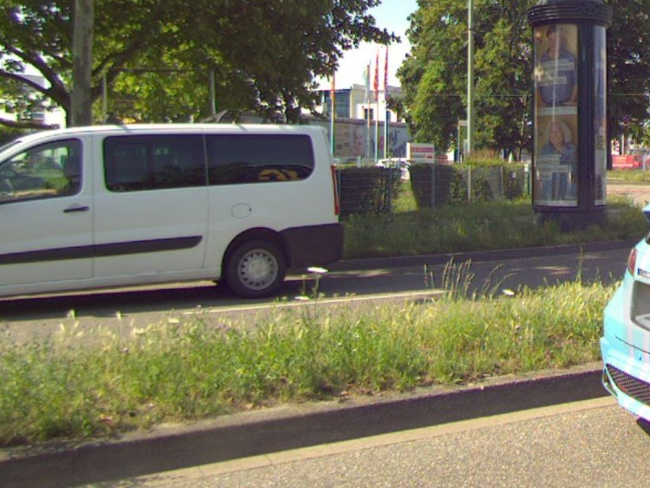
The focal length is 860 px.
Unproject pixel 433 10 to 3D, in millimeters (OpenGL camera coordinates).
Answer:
(9239, 19643, -74017)

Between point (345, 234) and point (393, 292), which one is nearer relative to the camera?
point (393, 292)

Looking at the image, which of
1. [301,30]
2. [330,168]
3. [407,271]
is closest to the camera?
[330,168]

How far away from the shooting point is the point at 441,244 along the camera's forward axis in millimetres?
13688

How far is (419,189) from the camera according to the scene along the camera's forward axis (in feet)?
94.2

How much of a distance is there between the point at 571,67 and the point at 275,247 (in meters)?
8.36

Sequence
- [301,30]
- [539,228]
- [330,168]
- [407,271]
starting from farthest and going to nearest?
[301,30] → [539,228] → [407,271] → [330,168]

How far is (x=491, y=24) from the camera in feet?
225

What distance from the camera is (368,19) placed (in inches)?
781

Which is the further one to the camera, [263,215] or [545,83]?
[545,83]

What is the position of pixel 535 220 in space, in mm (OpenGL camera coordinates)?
(3745, 364, -15205)

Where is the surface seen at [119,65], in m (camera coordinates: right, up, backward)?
(-5.93, 5.14, -27.09)

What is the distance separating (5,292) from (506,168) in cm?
2551

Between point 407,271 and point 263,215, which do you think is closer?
point 263,215

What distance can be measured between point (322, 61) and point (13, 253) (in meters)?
11.0

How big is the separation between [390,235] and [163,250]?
2.56 meters

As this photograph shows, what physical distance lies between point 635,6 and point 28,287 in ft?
243

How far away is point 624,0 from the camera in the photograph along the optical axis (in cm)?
6938

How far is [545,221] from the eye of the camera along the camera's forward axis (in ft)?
48.9

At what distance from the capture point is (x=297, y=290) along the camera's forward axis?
10.2m

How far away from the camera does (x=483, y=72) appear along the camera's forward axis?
72.7m

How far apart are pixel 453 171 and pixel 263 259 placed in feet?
67.3

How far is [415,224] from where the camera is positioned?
51.5 feet
